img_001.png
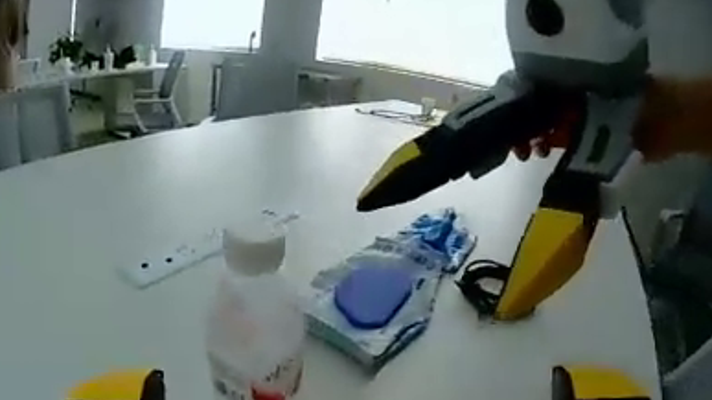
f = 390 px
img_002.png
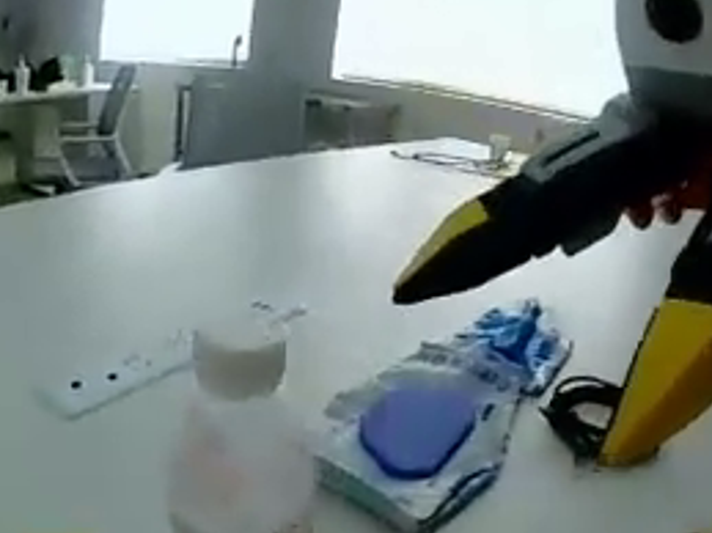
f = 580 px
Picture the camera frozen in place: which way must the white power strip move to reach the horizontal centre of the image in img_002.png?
right
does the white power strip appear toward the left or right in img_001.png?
left
